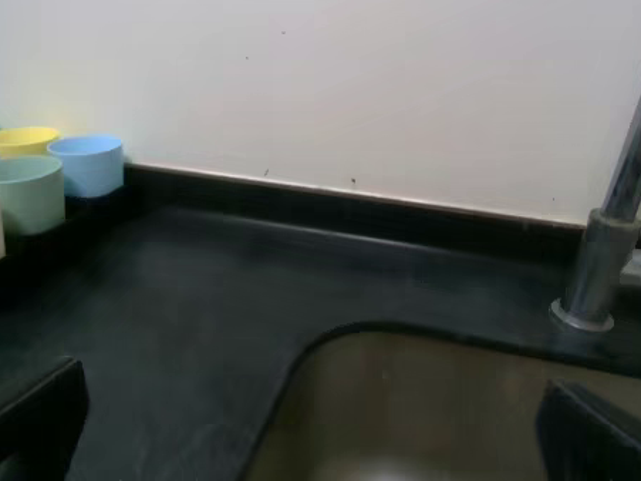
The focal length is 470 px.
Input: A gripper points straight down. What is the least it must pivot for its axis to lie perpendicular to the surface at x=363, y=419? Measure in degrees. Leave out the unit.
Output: 14
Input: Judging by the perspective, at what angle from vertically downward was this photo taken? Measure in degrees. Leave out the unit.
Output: 61
